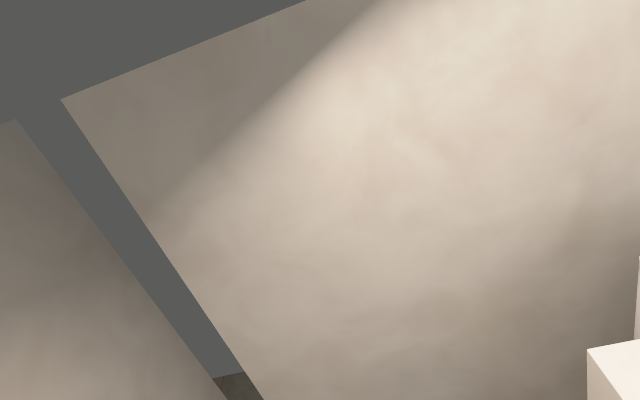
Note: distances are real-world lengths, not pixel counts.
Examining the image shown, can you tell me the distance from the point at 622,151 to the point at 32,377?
2182 mm

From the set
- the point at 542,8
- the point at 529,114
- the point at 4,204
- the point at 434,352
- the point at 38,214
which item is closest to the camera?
the point at 542,8

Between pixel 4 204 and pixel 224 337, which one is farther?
pixel 224 337

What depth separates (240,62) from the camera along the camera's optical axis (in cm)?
111.9

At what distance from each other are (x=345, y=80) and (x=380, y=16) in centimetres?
19.9

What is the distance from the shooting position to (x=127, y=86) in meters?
1.16

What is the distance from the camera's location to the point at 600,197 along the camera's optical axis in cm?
130.7

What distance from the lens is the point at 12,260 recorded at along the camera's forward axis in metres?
1.38

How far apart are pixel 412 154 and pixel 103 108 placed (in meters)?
1.02

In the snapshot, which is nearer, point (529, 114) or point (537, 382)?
point (529, 114)

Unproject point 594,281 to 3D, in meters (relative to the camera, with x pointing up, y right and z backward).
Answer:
(-0.327, 1.102, -1.488)

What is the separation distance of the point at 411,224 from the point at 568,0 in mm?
811

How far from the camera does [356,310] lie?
159.8 centimetres

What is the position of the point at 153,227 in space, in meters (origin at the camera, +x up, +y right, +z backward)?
(-0.105, -0.636, -1.417)

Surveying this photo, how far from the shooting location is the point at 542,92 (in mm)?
1139

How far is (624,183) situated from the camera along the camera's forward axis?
127.8 cm

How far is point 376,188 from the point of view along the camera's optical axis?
1.31m

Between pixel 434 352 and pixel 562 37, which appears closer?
pixel 562 37

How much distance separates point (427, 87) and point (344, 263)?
0.73m

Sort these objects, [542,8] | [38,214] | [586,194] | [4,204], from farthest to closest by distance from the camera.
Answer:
[38,214]
[4,204]
[586,194]
[542,8]

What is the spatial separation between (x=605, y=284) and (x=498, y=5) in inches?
46.95

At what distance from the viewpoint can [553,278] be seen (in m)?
1.49

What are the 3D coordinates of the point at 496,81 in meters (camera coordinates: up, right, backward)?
(0.360, 0.536, -1.126)
